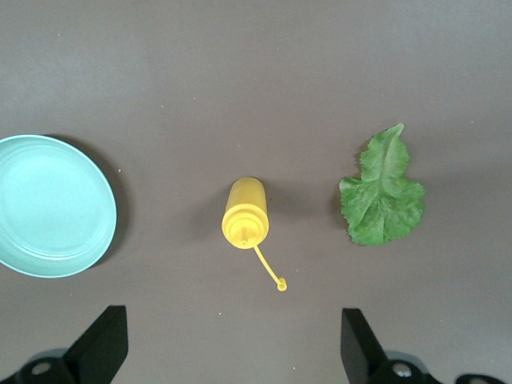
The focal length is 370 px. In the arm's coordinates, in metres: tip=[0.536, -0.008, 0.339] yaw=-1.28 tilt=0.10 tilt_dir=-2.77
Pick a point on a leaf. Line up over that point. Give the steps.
Leaf: at (382, 205)
Going straight down, the gripper lands at: (249, 174)
Offset right in the image ≈ 0.182 m
Offset up in the image ≈ -0.044 m
Image right, in the arm's axes = (cos(yaw), sin(yaw)) = (cos(-1.28), sin(-1.28)) = (0.287, -0.958)
Image up, in the arm's axes = (-sin(yaw), cos(yaw)) = (0.958, 0.287)
Move = offset right * image right + offset up * image up = 0.182 * (0.287, -0.958) + (-0.044) * (0.958, 0.287) = (0.010, -0.187) m
Target = tip + move = (0.536, -0.008) + (0.010, -0.187) = (0.546, -0.195) m
Distance to move = sqrt(0.010^2 + (-0.187)^2) = 0.187 m
Lined up already (within 0.02 m)? 0.187 >= 0.02, so no
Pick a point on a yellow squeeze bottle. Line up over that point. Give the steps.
Yellow squeeze bottle: at (245, 225)
Going straight down, the gripper lands at: (249, 174)
Offset right in the image ≈ -0.001 m
Offset up in the image ≈ -0.022 m
Image right, in the arm's axes = (cos(yaw), sin(yaw)) = (cos(-1.28), sin(-1.28)) = (0.287, -0.958)
Image up, in the arm's axes = (-sin(yaw), cos(yaw)) = (0.958, 0.287)
Move = offset right * image right + offset up * image up = -0.001 * (0.287, -0.958) + (-0.022) * (0.958, 0.287) = (-0.021, -0.005) m
Target = tip + move = (0.536, -0.008) + (-0.021, -0.005) = (0.515, -0.013) m
Distance to move = sqrt((-0.021)^2 + (-0.005)^2) = 0.022 m
Lined up already (within 0.02 m)? 0.022 >= 0.02, so no
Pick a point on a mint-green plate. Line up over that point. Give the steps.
Mint-green plate: at (40, 208)
Going straight down, the gripper lands at: (249, 174)
Offset right in the image ≈ -0.288 m
Offset up in the image ≈ -0.043 m
Image right, in the arm's axes = (cos(yaw), sin(yaw)) = (cos(-1.28), sin(-1.28)) = (0.287, -0.958)
Image up, in the arm's axes = (-sin(yaw), cos(yaw)) = (0.958, 0.287)
Move = offset right * image right + offset up * image up = -0.288 * (0.287, -0.958) + (-0.043) * (0.958, 0.287) = (-0.124, 0.264) m
Target = tip + move = (0.536, -0.008) + (-0.124, 0.264) = (0.412, 0.256) m
Distance to move = sqrt((-0.124)^2 + 0.264^2) = 0.292 m
Lined up already (within 0.02 m)? 0.292 >= 0.02, so no
